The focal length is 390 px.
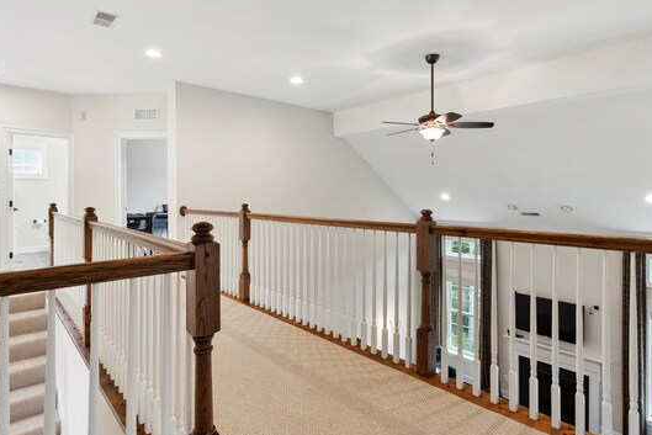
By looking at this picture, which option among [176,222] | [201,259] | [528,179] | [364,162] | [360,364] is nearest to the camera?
[201,259]

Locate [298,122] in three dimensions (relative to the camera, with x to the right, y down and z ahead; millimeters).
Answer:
(-457, -1609, 6553)

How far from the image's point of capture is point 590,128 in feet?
16.1

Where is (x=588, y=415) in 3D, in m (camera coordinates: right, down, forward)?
(4.65, 3.51, 6.84)

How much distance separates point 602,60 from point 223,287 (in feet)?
16.1

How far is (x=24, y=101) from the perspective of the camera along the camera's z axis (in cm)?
544

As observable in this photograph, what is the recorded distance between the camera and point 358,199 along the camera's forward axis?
776cm

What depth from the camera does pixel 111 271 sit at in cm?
120

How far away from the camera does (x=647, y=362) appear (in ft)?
20.5

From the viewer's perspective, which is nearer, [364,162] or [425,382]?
[425,382]

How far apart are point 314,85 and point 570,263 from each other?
5.80 meters

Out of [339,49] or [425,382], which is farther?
[339,49]

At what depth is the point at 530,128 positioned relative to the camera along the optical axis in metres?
5.31

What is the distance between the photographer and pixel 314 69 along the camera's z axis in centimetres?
464

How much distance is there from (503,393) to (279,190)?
608 centimetres

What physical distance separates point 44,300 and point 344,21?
4.47 metres

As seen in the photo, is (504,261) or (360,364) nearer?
(360,364)

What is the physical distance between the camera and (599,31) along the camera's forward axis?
11.6 feet

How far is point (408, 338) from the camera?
271 cm

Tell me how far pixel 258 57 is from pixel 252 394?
343 centimetres

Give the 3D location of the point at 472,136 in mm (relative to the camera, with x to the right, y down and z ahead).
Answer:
(2257, -1252, 5920)

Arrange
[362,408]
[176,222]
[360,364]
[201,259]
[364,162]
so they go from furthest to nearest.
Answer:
[364,162] > [176,222] > [360,364] > [362,408] > [201,259]

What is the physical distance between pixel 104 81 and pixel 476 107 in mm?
4957
